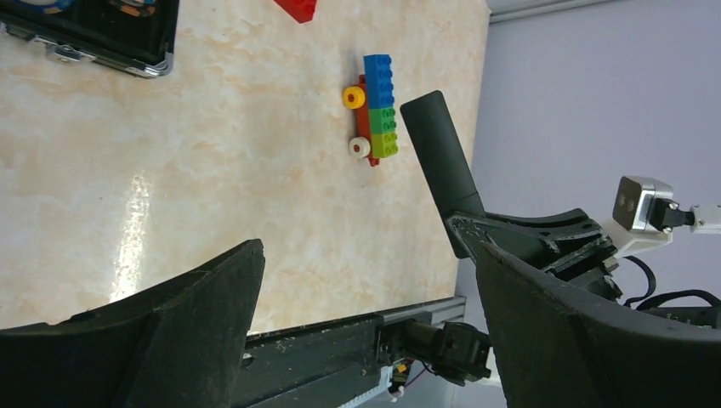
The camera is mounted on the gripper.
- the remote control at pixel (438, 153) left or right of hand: right
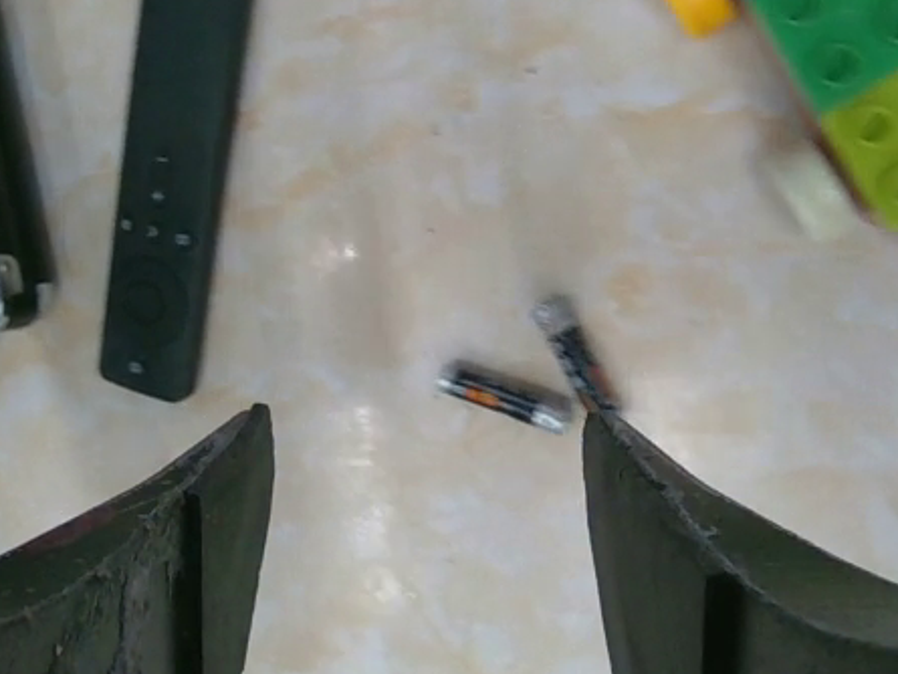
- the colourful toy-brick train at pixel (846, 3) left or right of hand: right
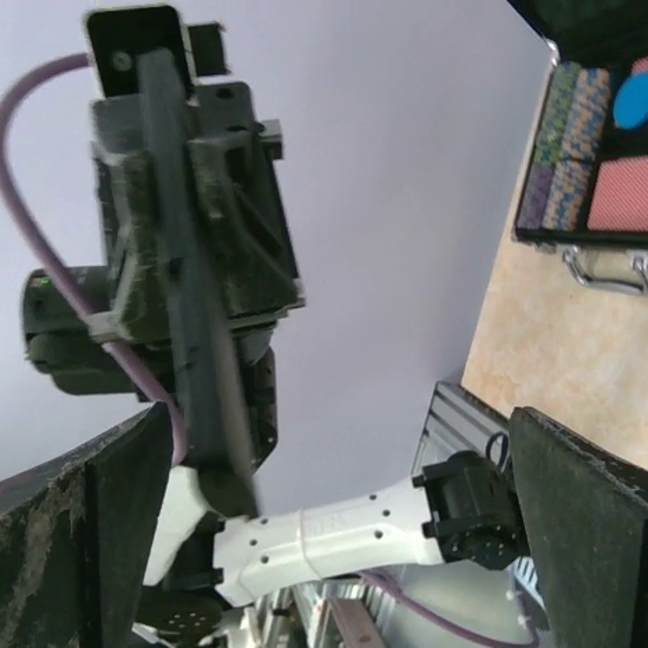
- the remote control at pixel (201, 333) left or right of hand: left
